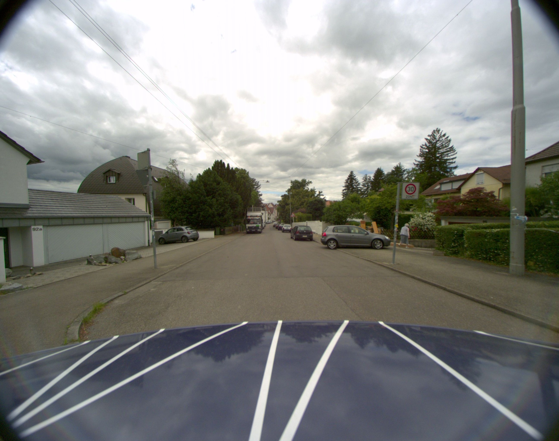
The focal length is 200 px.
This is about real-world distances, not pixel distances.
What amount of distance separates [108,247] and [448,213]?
86.1ft

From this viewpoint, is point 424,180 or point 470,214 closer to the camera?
point 470,214

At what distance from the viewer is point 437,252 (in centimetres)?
924

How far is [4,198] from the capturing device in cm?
987

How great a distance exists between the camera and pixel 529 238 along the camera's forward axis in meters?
5.68

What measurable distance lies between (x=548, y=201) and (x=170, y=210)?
33.7m

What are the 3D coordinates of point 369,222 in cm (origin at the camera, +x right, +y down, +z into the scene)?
(966, 0, 2137)

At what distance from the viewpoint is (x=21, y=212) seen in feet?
33.3

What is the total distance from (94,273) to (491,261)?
1411cm

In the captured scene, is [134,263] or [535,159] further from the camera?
[535,159]

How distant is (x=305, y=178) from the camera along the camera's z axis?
61048mm

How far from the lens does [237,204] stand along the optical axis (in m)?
25.5

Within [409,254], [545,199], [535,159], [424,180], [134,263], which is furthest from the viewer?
[424,180]

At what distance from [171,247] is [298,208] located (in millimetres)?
40149

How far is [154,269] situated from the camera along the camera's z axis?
6.90m

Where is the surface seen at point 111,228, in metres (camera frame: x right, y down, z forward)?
(-12.05, 0.44, 14.01)

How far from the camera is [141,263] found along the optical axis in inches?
328

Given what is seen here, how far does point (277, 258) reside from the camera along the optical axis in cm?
910

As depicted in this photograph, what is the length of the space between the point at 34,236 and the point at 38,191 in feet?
16.0

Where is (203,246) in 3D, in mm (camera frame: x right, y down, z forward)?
(-5722, 1732, 14573)

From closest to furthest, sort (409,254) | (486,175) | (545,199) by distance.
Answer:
(409,254) → (545,199) → (486,175)

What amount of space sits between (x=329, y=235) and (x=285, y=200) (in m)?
45.7

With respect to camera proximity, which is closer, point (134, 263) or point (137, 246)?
point (134, 263)
